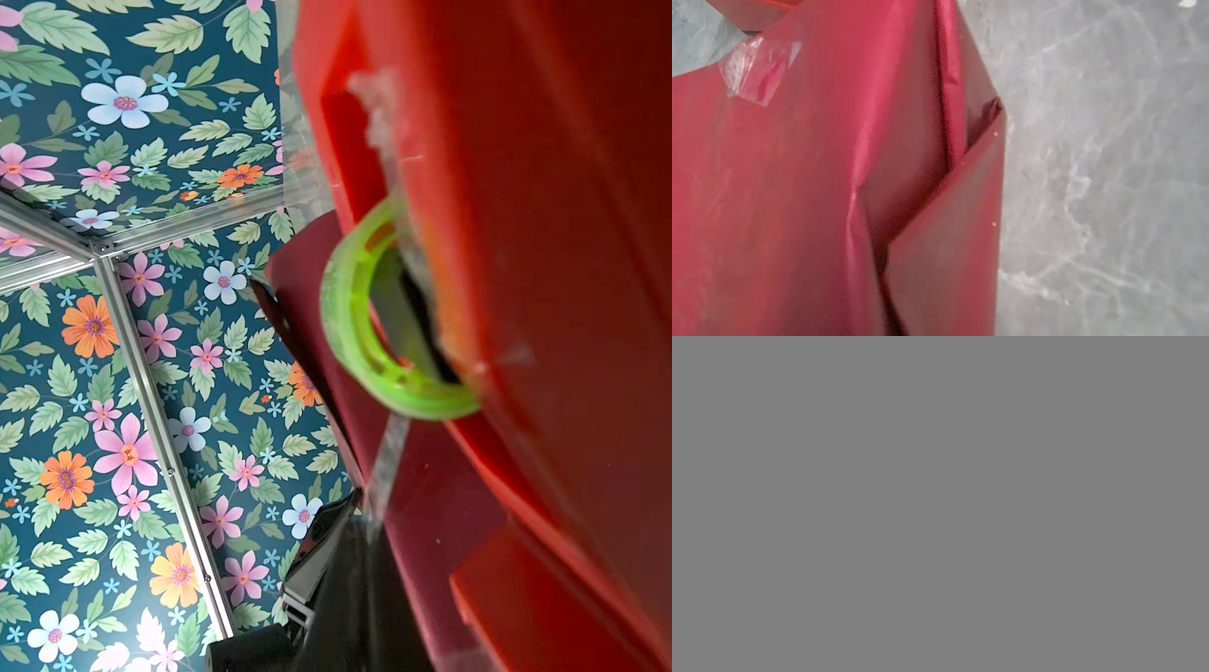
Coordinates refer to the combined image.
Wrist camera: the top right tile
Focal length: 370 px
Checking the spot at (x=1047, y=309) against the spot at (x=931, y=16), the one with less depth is the spot at (x=931, y=16).
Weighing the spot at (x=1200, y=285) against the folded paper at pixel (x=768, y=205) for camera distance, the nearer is the folded paper at pixel (x=768, y=205).
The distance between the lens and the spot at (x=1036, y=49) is 6.2 inches.
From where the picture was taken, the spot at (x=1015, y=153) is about 5.8 inches away.
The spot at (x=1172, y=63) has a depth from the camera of 5.5 inches.
